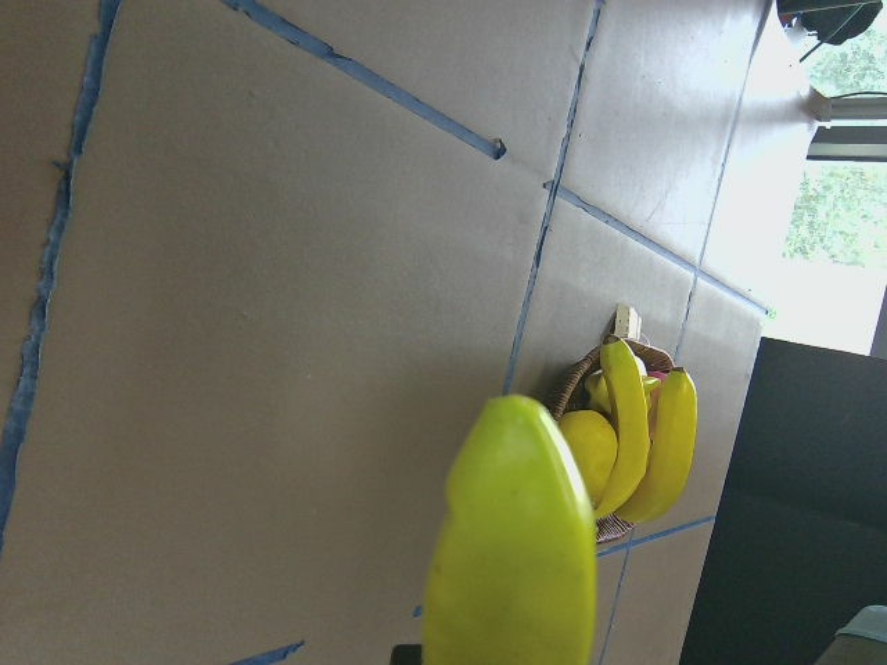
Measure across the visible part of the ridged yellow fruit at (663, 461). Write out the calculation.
Real size ≈ 15.7 cm
Opposite edges: (643, 521), (692, 381)
Apparent size = √((692 - 643)² + (521 - 381)²) = 148 px
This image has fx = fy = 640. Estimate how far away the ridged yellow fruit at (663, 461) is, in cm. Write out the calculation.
Distance from the camera = focal length · real size / apparent size = 640 · 15.7 / 148 = 67.9 cm
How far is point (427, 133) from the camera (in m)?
0.459
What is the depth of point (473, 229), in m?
0.518
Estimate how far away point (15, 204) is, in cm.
28.1
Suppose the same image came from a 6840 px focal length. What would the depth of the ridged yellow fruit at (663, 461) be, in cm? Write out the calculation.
Distance from the camera = focal length · real size / apparent size = 6840 · 15.7 / 148 = 725.6 cm
